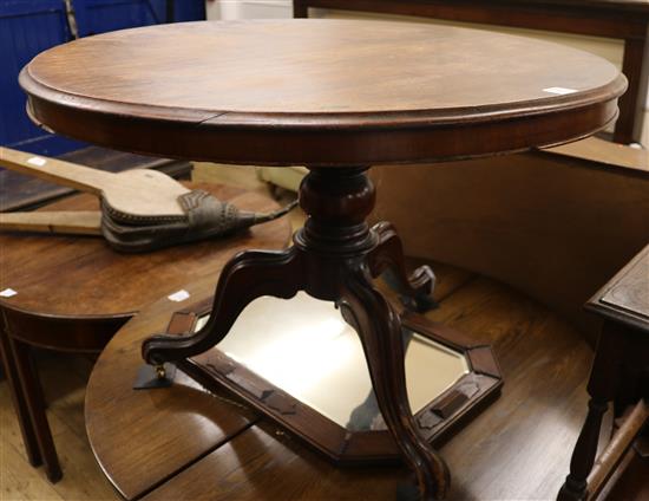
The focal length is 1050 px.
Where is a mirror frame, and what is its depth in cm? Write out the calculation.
Position in the image: (325, 427)
Endpoints: (178, 368), (497, 396)
Apparent size = √((497 − 178)² + (396 − 368)²) = 320 px
Physical size ≈ 67.9 cm
Depth = focal length × physical size / apparent size = 1050 × 67.9 / 320 = 222.8 cm
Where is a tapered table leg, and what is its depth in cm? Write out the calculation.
Position in the image: (35, 408)
Endpoints: (15, 339), (57, 481)
Apparent size = √((57 − 15)² + (481 − 339)²) = 148 px
Physical size ≈ 39.7 cm
Depth = focal length × physical size / apparent size = 1050 × 39.7 / 148 = 281.7 cm
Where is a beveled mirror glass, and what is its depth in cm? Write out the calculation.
Position in the image: (332, 358)
Endpoints: (195, 325), (450, 386)
Apparent size = √((450 − 195)² + (386 − 325)²) = 262 px
Physical size ≈ 60.1 cm
Depth = focal length × physical size / apparent size = 1050 × 60.1 / 262 = 240.9 cm
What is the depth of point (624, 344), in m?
1.827
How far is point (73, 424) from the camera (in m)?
3.266
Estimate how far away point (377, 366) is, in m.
2.017
